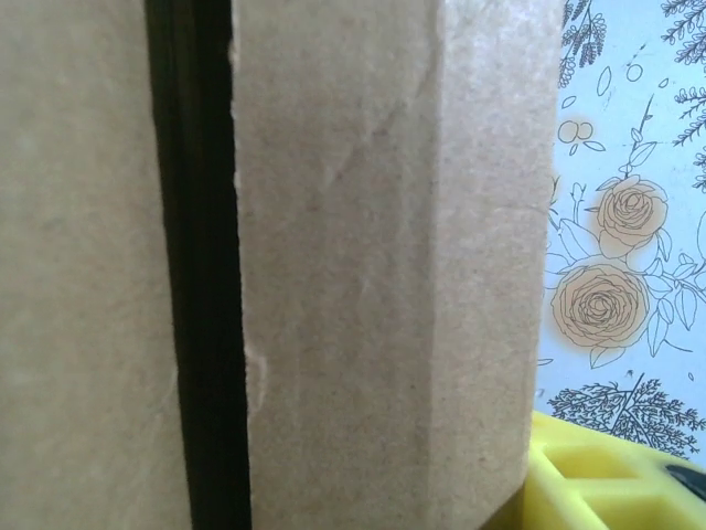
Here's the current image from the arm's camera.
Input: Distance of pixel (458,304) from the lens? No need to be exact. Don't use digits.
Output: five centimetres
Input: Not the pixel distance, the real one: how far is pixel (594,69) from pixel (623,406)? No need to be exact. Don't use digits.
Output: fourteen centimetres
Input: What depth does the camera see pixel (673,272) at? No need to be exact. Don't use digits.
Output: eighteen centimetres
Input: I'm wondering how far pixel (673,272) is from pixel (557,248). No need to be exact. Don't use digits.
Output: five centimetres
